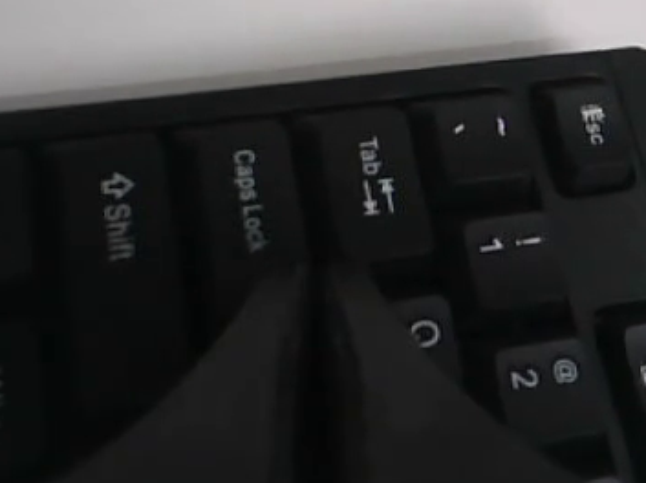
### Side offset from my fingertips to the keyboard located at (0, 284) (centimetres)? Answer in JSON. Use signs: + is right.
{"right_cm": -4.2}

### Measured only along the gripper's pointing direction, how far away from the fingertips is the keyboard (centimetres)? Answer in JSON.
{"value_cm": 0.5}

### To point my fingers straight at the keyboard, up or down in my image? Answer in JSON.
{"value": "up"}

